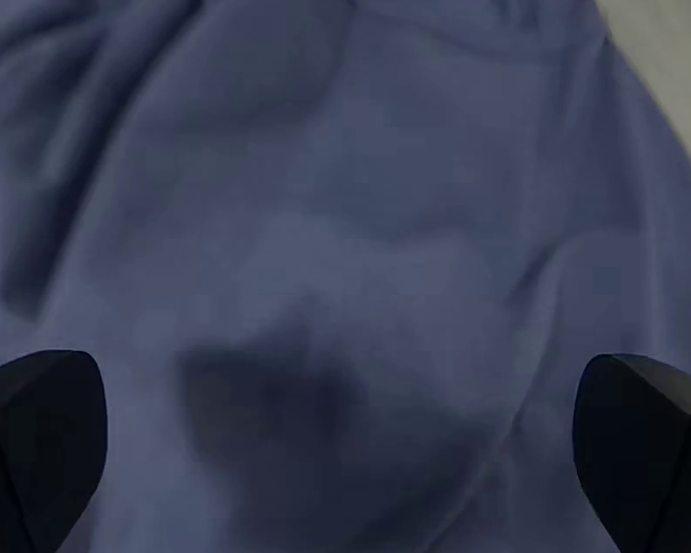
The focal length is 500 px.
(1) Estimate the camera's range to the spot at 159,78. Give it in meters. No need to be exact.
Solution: 0.15 metres
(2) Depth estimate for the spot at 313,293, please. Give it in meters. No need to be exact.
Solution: 0.15 metres
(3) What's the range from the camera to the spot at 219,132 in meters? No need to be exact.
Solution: 0.16 metres
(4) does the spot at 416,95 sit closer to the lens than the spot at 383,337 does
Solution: no
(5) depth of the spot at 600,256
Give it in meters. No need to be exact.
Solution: 0.17 metres
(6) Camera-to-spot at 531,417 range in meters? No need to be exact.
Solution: 0.15 metres
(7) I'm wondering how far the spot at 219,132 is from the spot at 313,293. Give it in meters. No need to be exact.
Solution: 0.06 metres
